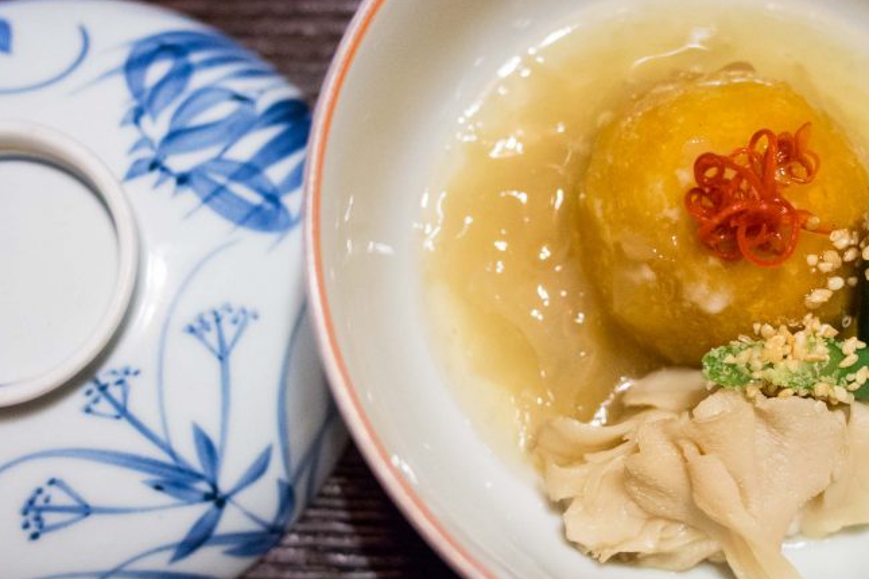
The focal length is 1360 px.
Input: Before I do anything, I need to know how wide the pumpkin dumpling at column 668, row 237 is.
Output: Somewhere near 1.8in.
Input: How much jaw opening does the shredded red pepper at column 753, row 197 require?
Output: My estimate is 0.9in.
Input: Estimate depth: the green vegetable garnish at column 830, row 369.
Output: 8.0in or so.
